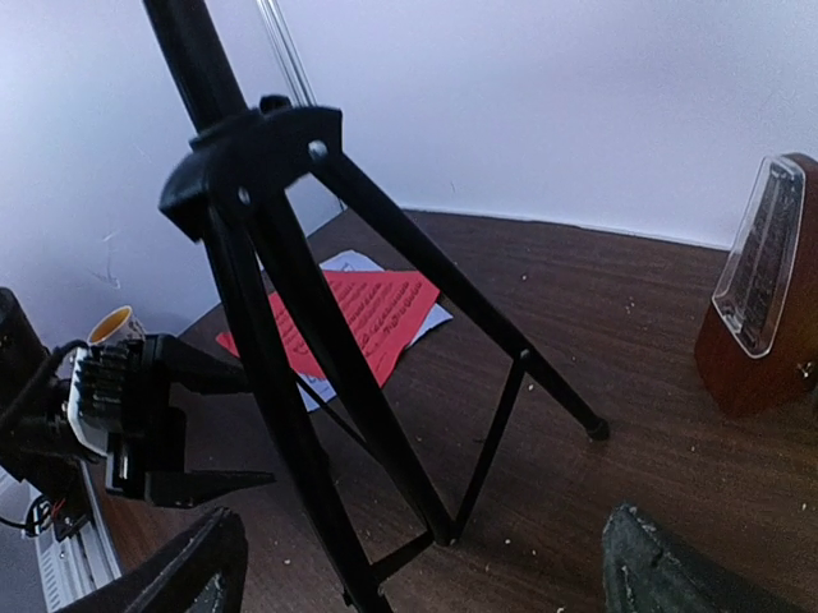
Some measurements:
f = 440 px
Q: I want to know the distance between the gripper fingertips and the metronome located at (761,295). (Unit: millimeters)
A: 300 mm
